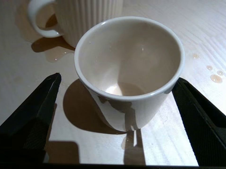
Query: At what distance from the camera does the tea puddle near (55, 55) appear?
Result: About 23.3 cm
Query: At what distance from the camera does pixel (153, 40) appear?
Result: About 14.2 cm
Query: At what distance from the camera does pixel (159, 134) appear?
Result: About 19.3 cm
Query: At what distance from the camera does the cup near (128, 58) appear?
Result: About 16.9 cm
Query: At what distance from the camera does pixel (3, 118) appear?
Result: About 18.2 cm
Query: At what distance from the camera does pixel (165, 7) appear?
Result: About 33.2 cm
